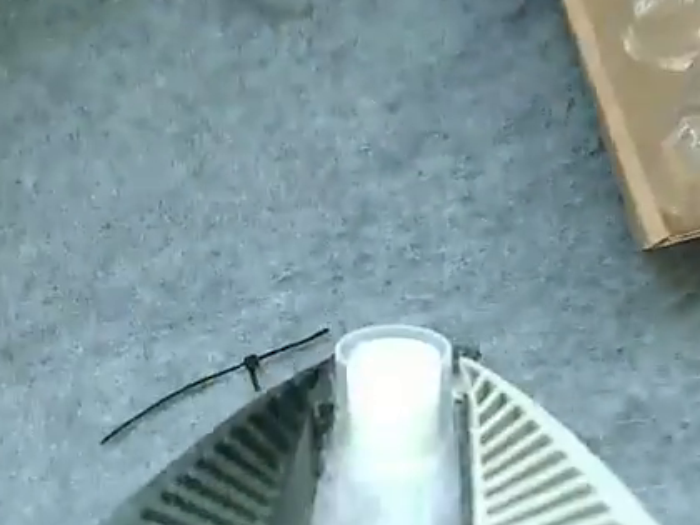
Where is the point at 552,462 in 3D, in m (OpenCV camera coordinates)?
(0.027, 0.027, 0.101)

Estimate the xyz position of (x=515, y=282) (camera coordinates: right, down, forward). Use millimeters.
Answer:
(59, 7, 265)

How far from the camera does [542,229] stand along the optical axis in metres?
0.262

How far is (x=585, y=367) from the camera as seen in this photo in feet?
0.849

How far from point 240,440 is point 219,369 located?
7.55 inches

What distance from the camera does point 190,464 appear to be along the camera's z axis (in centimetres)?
10.4

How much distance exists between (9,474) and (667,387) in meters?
0.268

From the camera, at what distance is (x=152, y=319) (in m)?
0.306

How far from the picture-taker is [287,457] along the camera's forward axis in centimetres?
10.9

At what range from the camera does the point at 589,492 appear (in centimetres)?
9.4

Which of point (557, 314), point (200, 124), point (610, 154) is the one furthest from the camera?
point (200, 124)

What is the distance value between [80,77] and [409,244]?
153mm

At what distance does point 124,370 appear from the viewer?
310mm

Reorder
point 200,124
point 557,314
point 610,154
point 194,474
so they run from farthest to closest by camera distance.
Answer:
1. point 200,124
2. point 557,314
3. point 610,154
4. point 194,474

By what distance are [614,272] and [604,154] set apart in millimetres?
41

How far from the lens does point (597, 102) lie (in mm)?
224

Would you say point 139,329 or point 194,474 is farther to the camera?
point 139,329

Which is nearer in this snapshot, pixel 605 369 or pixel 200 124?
pixel 605 369

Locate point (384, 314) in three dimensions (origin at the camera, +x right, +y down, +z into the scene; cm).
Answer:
(1.3, 1.9, 27.8)

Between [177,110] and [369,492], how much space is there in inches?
8.45

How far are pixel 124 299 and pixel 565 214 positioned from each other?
177mm

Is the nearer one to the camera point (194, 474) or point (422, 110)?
point (194, 474)

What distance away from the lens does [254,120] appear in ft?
0.957
